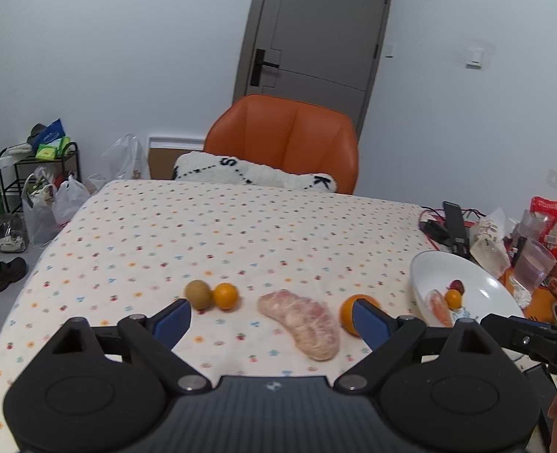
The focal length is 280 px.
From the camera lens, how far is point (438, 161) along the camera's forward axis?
1100 mm

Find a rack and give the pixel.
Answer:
(19,180)

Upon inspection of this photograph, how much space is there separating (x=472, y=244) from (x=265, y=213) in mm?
396

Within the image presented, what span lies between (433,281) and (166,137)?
1617 millimetres

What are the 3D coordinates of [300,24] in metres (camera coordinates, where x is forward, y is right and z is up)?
(1.322, 0.140, 1.217)

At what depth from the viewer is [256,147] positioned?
840 mm

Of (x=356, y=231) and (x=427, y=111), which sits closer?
(x=356, y=231)

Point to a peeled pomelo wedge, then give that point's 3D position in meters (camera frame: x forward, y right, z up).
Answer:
[302, 324], at (0.232, 0.022, -0.087)

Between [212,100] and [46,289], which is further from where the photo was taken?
[212,100]

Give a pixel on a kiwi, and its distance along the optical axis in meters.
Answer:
(197, 293), 0.237 meters

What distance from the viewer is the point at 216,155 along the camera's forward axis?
79.7 cm

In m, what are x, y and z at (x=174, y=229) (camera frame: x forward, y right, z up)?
(0.349, -0.139, -0.003)

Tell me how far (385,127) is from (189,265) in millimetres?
1557

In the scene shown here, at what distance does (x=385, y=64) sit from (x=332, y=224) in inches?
61.62

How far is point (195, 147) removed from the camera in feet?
5.096

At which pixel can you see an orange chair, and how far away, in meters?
[286,145], 0.848 meters

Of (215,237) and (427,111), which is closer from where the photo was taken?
(215,237)

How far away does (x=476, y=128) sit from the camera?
0.867 m

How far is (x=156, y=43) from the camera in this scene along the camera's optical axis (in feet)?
3.993

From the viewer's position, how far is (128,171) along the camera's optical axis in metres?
1.332

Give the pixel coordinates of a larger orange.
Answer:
(348,312)

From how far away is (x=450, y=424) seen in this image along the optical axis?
37mm
